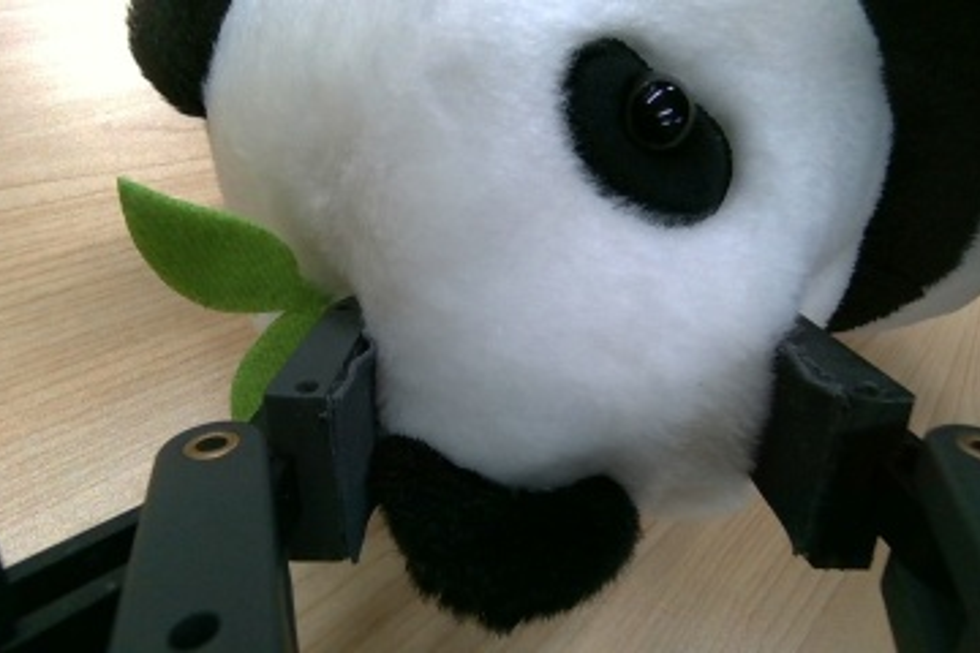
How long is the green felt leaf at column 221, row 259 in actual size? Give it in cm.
3.3
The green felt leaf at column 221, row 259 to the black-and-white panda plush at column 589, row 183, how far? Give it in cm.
6.1
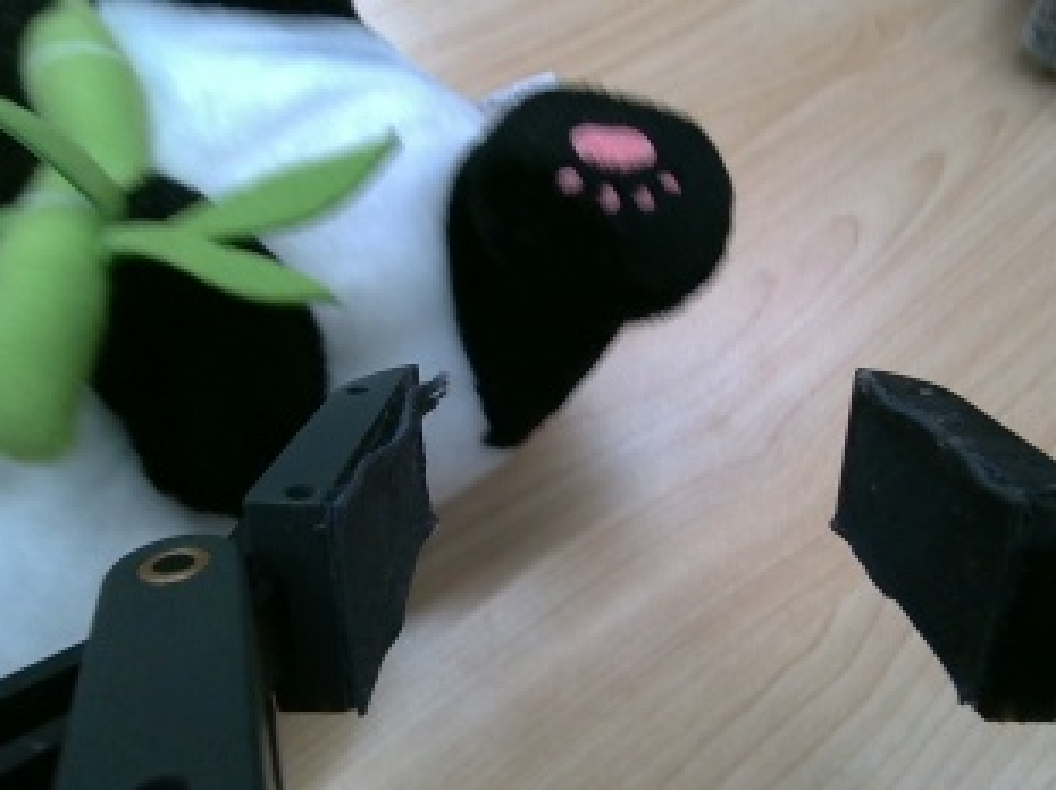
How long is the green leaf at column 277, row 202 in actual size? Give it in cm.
3.1
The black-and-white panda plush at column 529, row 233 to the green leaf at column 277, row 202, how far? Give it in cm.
4.5
